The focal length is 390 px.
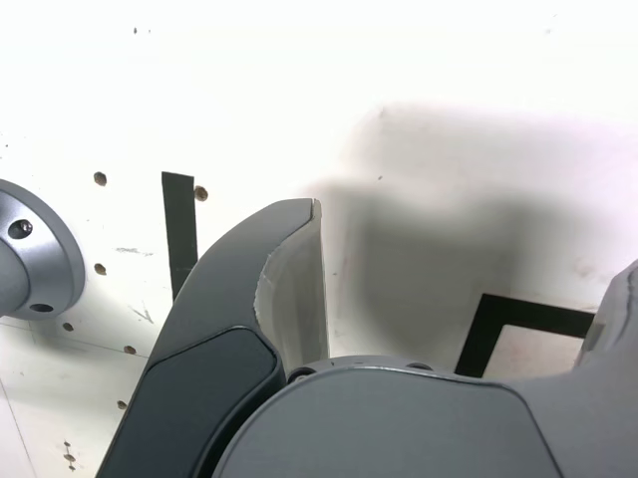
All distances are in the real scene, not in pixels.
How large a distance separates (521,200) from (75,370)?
348 millimetres

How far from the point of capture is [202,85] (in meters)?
0.20

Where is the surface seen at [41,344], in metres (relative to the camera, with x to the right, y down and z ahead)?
(-0.220, 0.084, 0.308)

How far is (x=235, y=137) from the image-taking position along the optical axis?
0.675 feet

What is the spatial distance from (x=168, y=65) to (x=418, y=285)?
17.8 centimetres

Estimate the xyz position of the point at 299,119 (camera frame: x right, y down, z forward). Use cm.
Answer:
(-0.8, -6.1, 19.5)

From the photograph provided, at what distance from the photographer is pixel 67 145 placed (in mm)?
226

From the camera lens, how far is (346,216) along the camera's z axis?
0.21 metres

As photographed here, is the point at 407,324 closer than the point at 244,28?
No

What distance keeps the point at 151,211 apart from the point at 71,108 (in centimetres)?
7.0

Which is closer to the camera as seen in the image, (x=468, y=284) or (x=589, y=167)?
(x=589, y=167)

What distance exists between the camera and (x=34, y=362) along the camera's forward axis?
12.61 inches

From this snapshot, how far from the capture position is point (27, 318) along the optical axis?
27.3 centimetres

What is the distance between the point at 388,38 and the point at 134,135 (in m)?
0.14

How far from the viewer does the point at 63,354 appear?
1.012 feet

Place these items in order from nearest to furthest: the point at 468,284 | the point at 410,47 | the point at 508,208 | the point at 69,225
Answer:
the point at 410,47
the point at 508,208
the point at 468,284
the point at 69,225

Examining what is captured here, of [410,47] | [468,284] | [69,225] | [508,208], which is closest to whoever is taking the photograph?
[410,47]

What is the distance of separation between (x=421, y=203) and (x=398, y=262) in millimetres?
37

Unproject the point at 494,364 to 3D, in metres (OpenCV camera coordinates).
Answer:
(0.110, 0.077, 0.238)

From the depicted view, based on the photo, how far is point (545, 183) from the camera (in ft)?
0.61

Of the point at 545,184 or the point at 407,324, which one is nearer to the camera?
the point at 545,184

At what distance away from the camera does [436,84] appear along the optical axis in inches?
6.99

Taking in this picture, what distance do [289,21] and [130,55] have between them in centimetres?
8.5
